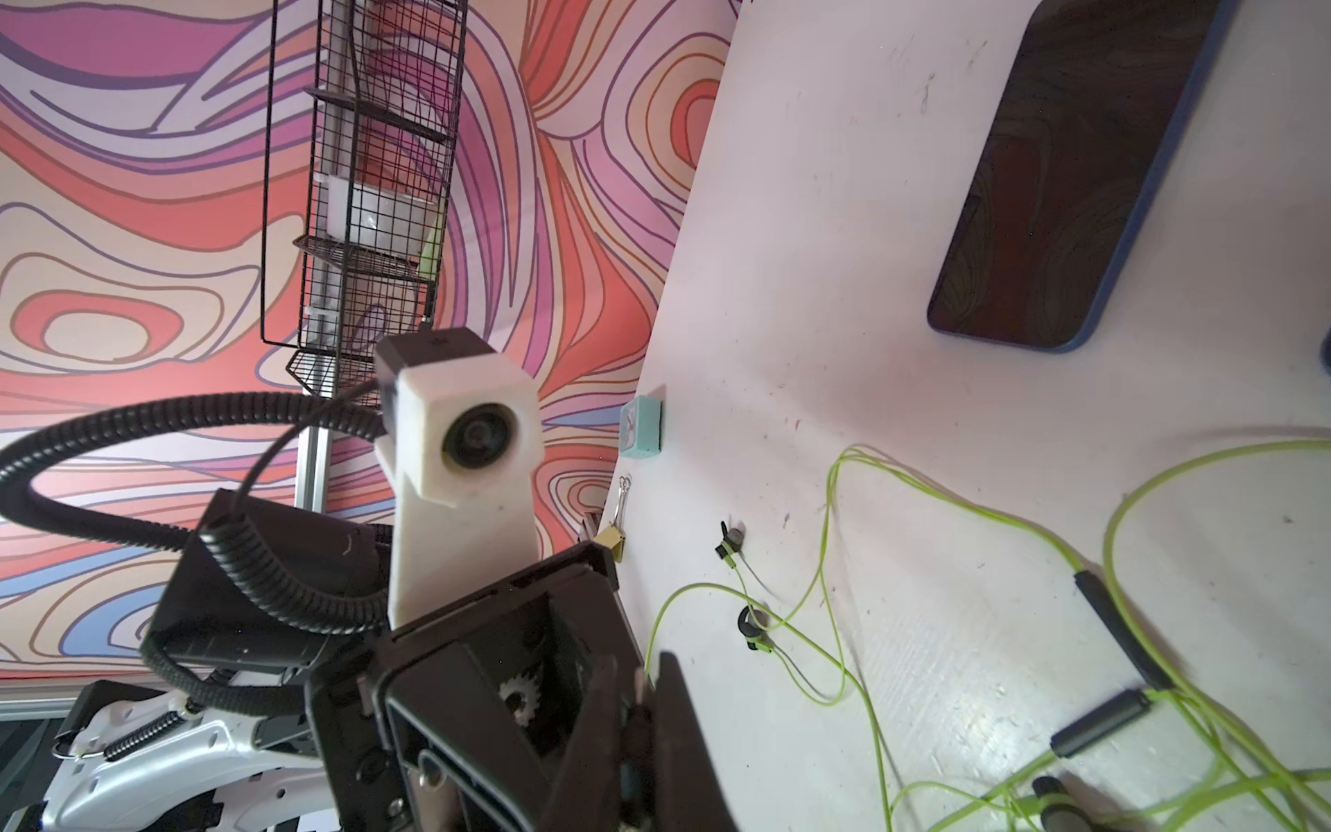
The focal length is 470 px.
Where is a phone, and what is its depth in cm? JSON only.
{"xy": [1111, 64], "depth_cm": 19.3}
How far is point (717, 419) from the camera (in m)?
0.438
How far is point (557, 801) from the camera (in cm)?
6.1
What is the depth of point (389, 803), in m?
0.139
